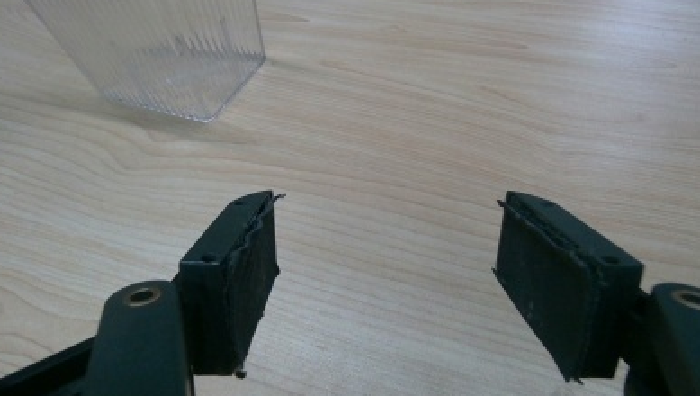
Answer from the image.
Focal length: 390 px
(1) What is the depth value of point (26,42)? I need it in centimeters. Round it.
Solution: 33 cm from the camera.
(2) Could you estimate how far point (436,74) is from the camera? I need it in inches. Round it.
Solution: Close to 11 in.
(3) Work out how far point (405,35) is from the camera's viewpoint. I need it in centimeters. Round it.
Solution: 30 cm or so.
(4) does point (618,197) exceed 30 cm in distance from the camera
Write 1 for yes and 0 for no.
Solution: 0
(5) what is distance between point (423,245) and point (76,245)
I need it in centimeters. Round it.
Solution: approx 18 cm
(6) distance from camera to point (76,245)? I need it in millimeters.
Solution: The depth is 201 mm.
